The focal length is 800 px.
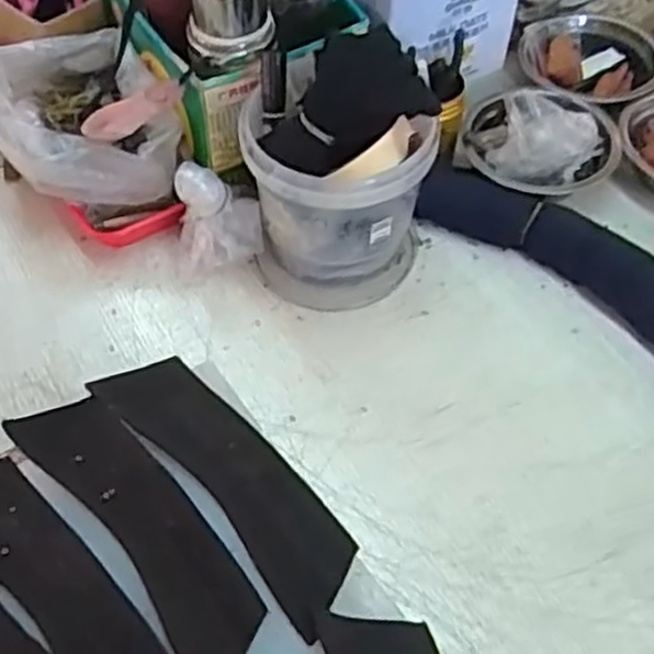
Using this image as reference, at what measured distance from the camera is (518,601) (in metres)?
0.576

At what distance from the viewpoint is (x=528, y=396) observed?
2.224 feet

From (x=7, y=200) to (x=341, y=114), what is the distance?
390 mm

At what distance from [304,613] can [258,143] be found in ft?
1.231

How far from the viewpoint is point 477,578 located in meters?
0.586

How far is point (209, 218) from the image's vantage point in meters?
0.716

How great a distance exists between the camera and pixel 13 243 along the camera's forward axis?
0.790 m

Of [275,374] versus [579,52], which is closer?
[275,374]

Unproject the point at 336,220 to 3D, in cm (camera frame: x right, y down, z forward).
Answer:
(0.6, -8.5, 65.8)

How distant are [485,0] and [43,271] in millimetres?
483

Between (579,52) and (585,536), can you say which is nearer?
(585,536)

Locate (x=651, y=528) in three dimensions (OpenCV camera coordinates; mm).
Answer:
(238, 150, 612)

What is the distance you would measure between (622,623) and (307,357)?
316 millimetres

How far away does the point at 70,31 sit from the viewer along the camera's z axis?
2.578 feet

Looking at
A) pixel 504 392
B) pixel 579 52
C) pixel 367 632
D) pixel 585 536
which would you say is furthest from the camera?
pixel 579 52

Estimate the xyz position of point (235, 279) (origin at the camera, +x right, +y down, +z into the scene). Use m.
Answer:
(-0.086, -0.044, 0.750)

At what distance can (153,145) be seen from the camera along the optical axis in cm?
71.2

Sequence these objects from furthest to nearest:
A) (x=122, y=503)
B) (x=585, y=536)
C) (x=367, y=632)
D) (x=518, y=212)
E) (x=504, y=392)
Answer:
(x=518, y=212), (x=504, y=392), (x=585, y=536), (x=122, y=503), (x=367, y=632)

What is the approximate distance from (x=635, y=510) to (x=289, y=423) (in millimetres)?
271

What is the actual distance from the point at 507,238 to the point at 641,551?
0.299m

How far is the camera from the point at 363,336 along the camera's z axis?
0.717 meters

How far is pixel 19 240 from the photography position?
793 millimetres

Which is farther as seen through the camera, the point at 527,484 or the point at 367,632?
the point at 527,484
